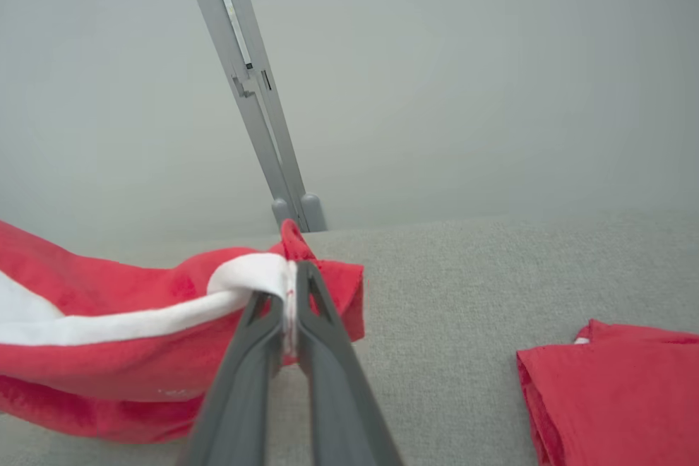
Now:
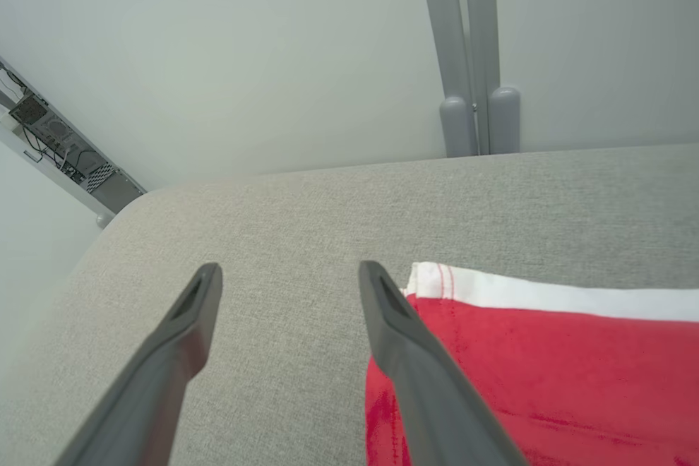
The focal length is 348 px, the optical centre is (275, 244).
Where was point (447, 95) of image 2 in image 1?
[274, 198]
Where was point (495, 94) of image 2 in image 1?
[303, 198]
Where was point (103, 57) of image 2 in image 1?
[0, 147]
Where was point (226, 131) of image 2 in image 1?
[111, 215]
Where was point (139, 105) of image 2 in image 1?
[29, 188]
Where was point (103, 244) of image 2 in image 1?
out of view
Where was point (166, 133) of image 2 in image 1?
[53, 214]
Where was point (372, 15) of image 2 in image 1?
[218, 143]
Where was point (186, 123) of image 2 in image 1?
[74, 206]
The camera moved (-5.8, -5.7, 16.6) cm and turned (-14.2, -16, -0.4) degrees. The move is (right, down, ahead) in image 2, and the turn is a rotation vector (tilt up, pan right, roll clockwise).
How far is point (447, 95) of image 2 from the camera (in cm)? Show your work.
Same point in image 1: (274, 198)
Lens distortion: small
Corrected for the turn = (274, 198) rotated by (14.2, 16, 0.4) degrees = (378, 101)
Parallax in x = 378 − 447 = -69 px
Pixels from centre = 378 − 275 = 103 px
Depth = (focal length × move right − pixels from centre × move ahead) / parallax = (348 × (-5.8) − 103 × 16.6) / (-69) = (-2018.4 − 1709.8) / (-69) = -3728.2 / (-69) = 54.0 cm
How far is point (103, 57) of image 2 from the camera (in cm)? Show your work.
Same point in image 1: (0, 147)
Lens distortion: too large to triangulate
Depth ≈ 73.6 cm
